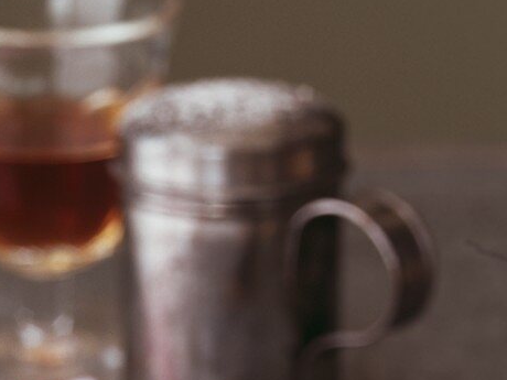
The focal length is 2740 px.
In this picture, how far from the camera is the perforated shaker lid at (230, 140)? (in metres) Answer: Maybe 0.848 metres.
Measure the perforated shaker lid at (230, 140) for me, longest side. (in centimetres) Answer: About 6.8 centimetres, I think.
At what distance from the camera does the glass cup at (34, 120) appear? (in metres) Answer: The glass cup at (34, 120) sits about 0.938 metres away.
